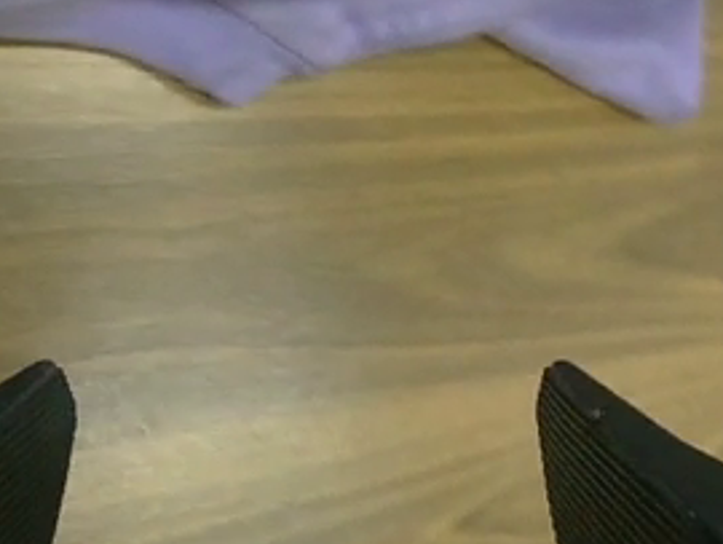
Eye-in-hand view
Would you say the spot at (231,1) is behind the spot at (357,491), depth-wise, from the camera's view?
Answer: No.
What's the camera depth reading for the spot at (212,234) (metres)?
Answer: Around 0.215m.
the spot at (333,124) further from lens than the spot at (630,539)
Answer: Yes.
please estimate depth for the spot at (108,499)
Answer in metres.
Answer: Around 0.210m.
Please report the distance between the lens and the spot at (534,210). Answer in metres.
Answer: Around 0.262m.
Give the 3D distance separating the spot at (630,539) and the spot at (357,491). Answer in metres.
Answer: Around 0.140m.
